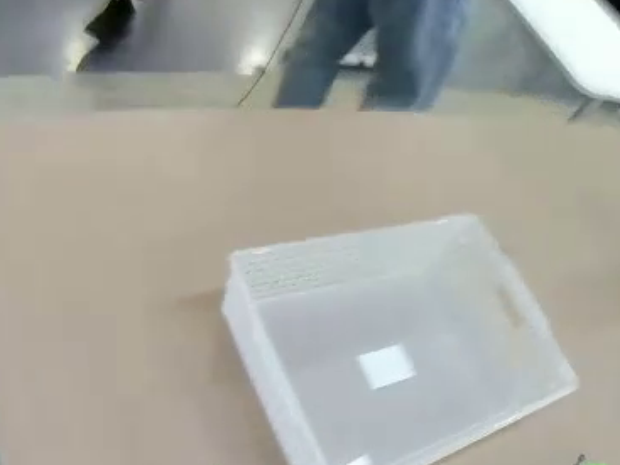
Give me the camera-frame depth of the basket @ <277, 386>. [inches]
17.2 in.

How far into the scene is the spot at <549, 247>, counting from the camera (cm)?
76.7 cm.

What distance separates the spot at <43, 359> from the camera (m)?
0.450 m.

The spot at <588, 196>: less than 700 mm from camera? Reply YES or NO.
NO.

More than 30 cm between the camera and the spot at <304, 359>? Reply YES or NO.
YES.

